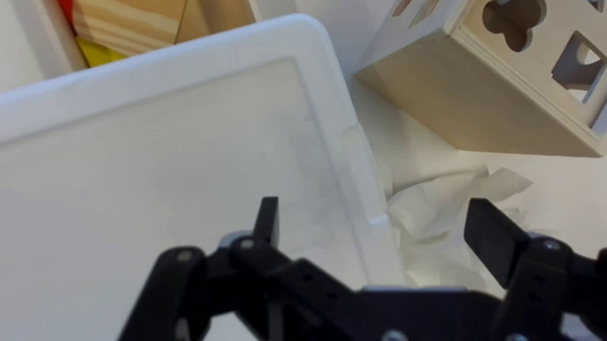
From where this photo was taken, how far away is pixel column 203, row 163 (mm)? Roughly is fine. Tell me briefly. 175 millimetres, roughly.
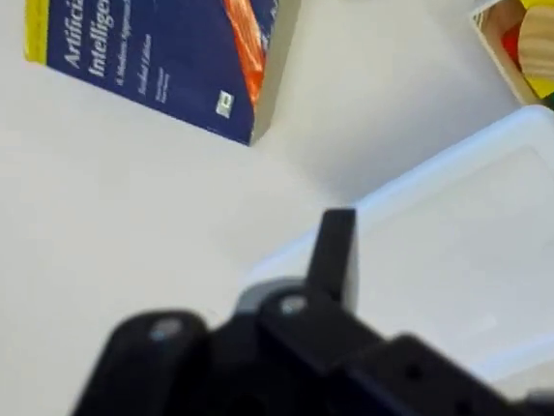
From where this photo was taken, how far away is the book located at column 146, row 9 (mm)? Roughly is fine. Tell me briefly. 653 millimetres, roughly.
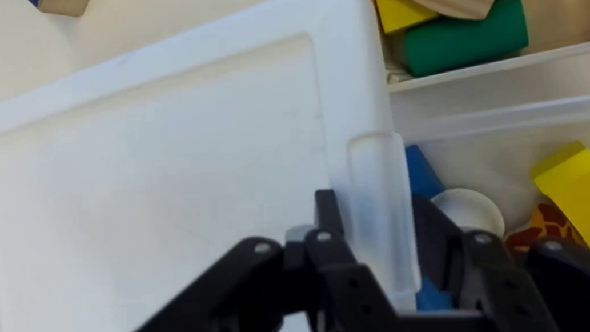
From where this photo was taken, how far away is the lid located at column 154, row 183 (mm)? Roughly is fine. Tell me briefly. 207 millimetres, roughly.
